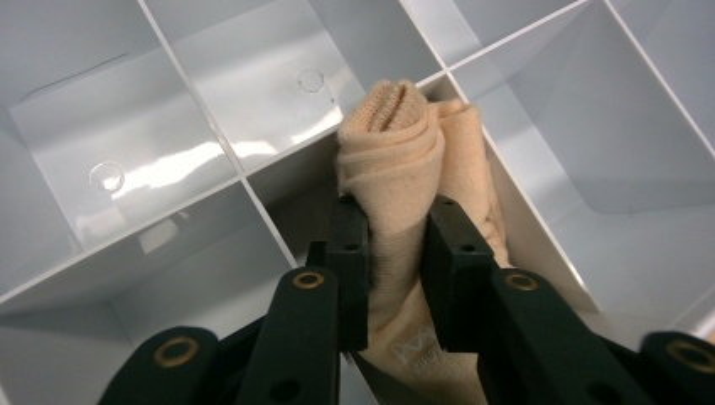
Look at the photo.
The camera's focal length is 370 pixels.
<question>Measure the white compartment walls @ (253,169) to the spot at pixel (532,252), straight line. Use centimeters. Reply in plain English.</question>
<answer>The real-world distance between the white compartment walls @ (253,169) and the spot at pixel (532,252) is approximately 8.0 centimeters.</answer>
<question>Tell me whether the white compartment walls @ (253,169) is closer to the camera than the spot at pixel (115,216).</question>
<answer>yes</answer>
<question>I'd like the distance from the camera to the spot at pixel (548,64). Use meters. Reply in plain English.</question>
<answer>The camera sees the spot at pixel (548,64) at a depth of 0.142 meters.</answer>
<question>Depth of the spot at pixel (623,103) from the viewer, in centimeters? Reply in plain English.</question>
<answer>Relative to the camera, the spot at pixel (623,103) sits at a depth of 12.4 centimeters.</answer>
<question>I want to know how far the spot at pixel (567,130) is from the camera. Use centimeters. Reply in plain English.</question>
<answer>Along the camera's viewing axis, the spot at pixel (567,130) is 15.0 centimeters out.</answer>
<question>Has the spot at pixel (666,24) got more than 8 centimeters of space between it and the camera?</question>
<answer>yes</answer>
